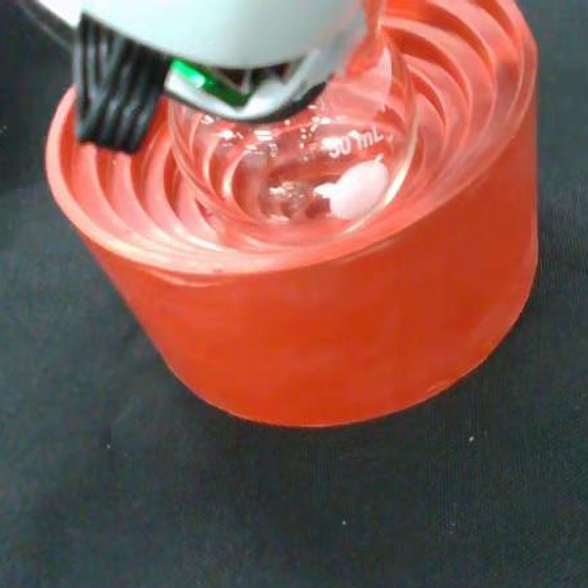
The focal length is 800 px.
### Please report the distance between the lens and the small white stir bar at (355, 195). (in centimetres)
About 15.0 cm.

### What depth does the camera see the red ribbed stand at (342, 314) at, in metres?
Roughly 0.135 m from the viewpoint.

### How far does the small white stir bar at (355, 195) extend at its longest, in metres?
around 0.013 m

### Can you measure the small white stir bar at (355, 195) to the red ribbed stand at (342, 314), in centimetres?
Roughly 2.7 cm.

